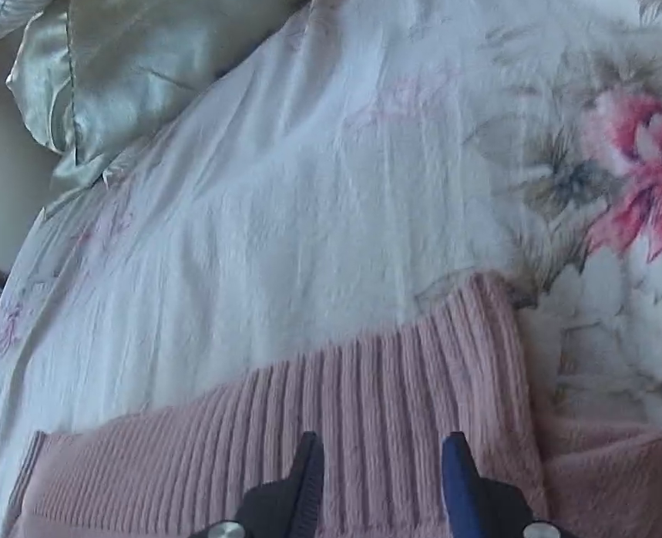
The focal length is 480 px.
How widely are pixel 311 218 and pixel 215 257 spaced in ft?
0.254

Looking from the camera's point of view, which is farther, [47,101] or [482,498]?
[47,101]

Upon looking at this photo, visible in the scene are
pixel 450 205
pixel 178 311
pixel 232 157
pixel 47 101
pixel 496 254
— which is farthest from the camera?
pixel 47 101

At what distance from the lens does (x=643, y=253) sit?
137 millimetres

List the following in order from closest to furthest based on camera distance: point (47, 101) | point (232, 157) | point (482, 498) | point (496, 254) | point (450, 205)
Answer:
1. point (482, 498)
2. point (496, 254)
3. point (450, 205)
4. point (232, 157)
5. point (47, 101)

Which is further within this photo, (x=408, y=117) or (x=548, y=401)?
(x=408, y=117)

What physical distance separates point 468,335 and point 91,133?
0.681 m

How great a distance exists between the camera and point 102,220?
21.06 inches

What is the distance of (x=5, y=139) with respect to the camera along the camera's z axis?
1.511 meters

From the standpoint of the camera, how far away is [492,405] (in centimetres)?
13.8

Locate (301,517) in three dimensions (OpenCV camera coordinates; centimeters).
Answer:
(-0.7, 5.3, 9.2)

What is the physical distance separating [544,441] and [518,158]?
0.404 feet

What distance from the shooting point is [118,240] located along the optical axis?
468 mm

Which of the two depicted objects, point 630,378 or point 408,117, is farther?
point 408,117

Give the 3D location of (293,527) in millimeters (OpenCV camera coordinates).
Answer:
(-9, 52, 86)

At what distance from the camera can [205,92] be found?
1.858 feet

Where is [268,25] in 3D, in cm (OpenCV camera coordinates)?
(-8.6, -31.5, 54.8)

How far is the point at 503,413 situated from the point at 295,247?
148mm

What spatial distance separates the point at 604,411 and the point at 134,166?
1.899 feet

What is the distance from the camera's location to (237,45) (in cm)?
55.8

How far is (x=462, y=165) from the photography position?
209 millimetres

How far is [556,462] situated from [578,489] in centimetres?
1.1

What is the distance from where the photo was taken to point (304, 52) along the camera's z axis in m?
0.430
